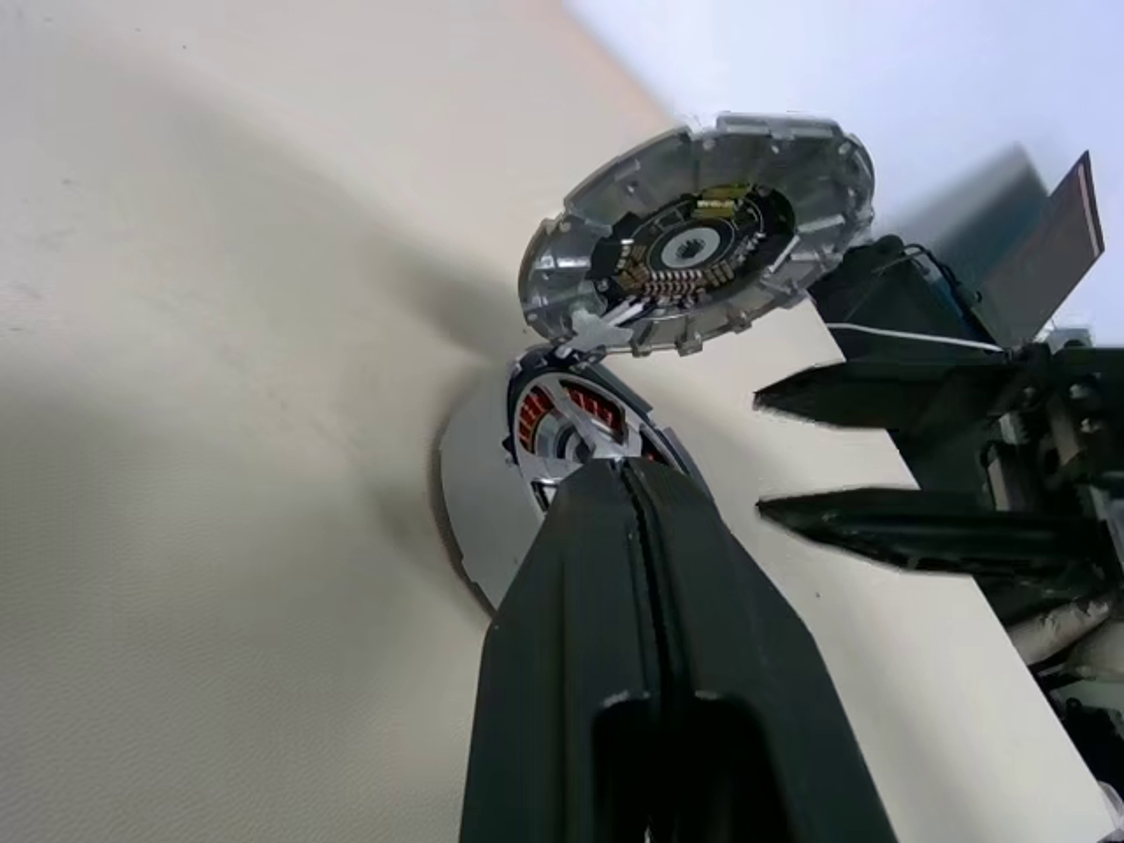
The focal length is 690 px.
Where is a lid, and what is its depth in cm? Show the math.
Pixel: (699, 232)
Edges: (528, 319), (864, 151)
Size in the image = √((864 − 528)² + (319 − 151)²) = 376 px
True size ≈ 8.7 cm
Depth = focal length × true size / size in the image = 690 × 8.7 / 376 = 16.0 cm
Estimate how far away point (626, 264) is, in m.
0.18
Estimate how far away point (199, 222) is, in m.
0.16
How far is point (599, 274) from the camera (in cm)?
17.9
